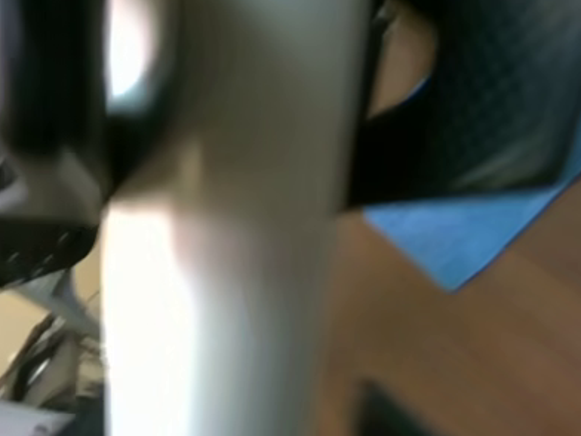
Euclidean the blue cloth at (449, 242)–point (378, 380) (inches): 5.9
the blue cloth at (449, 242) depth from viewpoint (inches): 19.3
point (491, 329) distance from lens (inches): 16.1
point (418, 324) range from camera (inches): 18.1
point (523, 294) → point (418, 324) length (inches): 3.7
